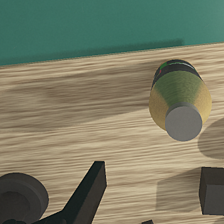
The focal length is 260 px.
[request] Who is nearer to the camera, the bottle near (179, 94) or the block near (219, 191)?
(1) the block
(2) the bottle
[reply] 2
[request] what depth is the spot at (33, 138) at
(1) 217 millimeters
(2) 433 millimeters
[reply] 2
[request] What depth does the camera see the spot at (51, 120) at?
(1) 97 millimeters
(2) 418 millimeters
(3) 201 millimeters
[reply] 2
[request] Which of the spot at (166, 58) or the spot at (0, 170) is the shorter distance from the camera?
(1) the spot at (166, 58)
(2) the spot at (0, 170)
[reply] 1
